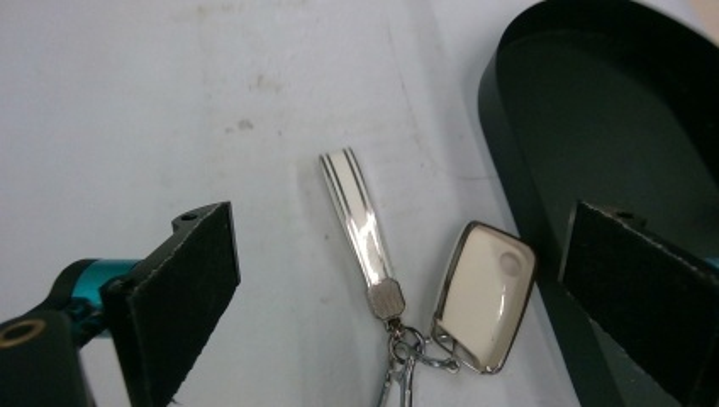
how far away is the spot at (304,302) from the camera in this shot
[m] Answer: About 0.179 m from the camera.
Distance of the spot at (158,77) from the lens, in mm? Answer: That's 223 mm.
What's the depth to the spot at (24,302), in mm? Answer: The camera is 170 mm from the spot at (24,302).
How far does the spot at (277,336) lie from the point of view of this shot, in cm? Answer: Approximately 17.2 cm.
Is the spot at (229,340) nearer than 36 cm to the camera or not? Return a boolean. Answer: true
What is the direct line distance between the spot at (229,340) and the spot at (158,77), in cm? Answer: Around 16.2 cm.
